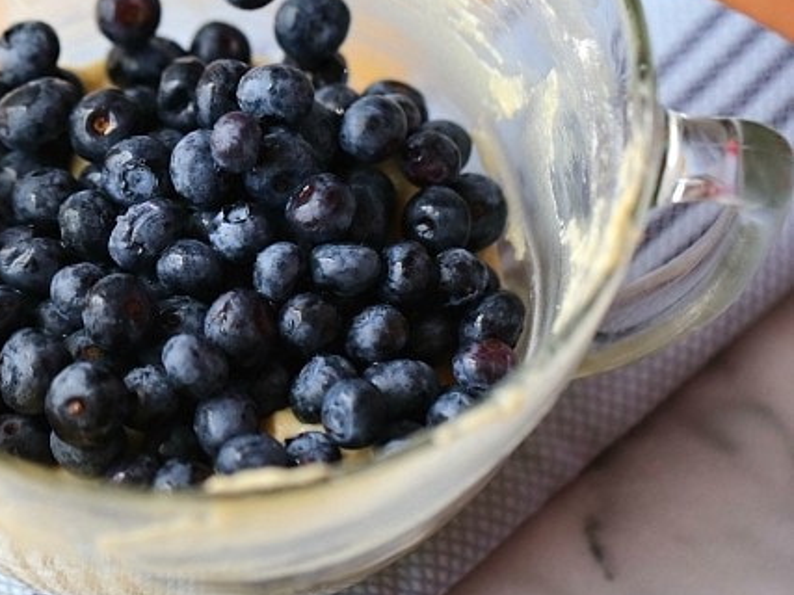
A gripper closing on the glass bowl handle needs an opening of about 26 mm.
